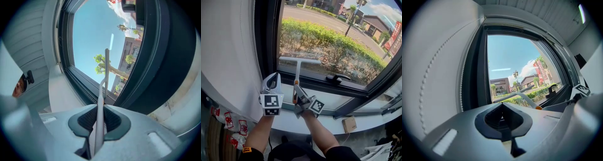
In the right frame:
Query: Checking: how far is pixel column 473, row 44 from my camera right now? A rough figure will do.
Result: 0.18 m
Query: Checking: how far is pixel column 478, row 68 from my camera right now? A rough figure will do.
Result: 0.17 m
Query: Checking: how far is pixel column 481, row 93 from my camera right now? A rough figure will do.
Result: 0.15 m
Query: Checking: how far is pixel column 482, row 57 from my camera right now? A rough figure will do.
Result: 0.19 m
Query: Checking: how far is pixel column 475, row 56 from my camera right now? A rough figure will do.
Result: 0.18 m
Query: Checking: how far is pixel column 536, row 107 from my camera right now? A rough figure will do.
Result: 0.10 m
